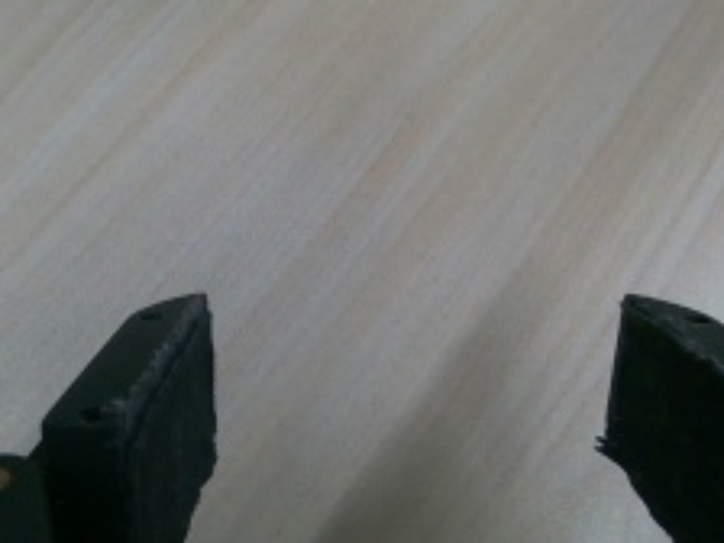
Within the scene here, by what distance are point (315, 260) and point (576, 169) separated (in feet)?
0.20

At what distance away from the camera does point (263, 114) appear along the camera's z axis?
0.16 m

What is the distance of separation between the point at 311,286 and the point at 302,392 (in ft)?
0.07

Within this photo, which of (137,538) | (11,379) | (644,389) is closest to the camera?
(137,538)

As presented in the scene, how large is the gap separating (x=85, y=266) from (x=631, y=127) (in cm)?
12.3

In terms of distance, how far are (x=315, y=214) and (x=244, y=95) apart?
3.3cm

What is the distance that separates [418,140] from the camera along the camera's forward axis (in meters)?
0.16

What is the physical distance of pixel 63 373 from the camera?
0.13m

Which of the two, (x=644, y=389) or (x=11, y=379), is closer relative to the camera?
(x=644, y=389)

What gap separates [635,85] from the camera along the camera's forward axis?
16.7cm

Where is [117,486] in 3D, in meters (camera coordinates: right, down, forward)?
(-0.024, 0.021, 0.067)

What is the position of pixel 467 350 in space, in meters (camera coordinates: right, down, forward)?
(0.021, 0.016, 0.140)

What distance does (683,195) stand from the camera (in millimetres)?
157

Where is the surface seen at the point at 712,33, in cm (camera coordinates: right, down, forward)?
(8.6, -5.8, 17.4)

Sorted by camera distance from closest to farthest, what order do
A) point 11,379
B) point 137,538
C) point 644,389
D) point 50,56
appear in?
point 137,538
point 644,389
point 11,379
point 50,56

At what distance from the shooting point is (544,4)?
173mm

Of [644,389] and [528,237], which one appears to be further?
[528,237]

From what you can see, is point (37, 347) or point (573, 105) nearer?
point (37, 347)

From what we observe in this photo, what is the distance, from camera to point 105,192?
146mm

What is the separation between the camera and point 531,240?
150mm

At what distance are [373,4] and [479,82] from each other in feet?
0.10

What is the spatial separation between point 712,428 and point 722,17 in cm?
13.6

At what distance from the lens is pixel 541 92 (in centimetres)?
16.4
